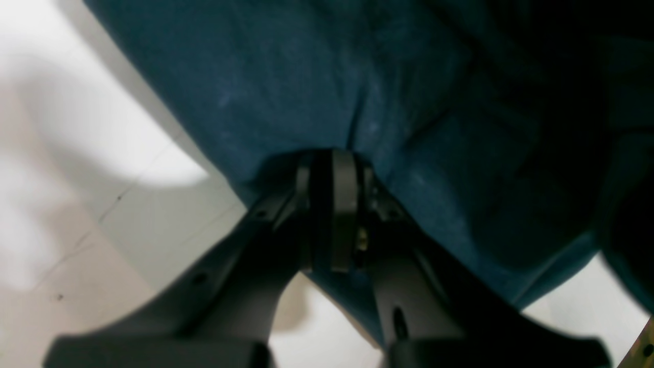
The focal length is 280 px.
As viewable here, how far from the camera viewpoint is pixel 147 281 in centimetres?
10.4

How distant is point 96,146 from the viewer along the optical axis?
0.10m

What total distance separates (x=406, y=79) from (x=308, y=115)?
46mm

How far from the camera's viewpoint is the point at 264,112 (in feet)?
0.34

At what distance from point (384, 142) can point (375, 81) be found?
26mm

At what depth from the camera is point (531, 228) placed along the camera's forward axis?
139 mm

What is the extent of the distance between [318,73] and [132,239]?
0.308ft

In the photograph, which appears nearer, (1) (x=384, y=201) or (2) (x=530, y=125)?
(1) (x=384, y=201)

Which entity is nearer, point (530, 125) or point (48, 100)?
point (48, 100)

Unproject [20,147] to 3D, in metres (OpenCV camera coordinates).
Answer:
(-0.105, -0.013, 0.091)

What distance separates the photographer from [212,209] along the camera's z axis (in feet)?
0.35

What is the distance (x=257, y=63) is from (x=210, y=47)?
16 mm

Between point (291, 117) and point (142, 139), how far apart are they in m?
0.05

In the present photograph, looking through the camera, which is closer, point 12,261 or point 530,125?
point 12,261

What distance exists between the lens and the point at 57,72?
0.09m

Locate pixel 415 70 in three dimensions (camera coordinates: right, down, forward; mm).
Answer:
(36, -50, 119)

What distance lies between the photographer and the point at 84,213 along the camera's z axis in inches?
3.85

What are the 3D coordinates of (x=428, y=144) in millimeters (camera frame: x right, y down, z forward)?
(42, -18, 121)

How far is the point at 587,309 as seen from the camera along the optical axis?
0.544ft

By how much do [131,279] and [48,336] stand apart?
0.116 feet

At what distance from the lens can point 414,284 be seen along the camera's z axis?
0.216ft
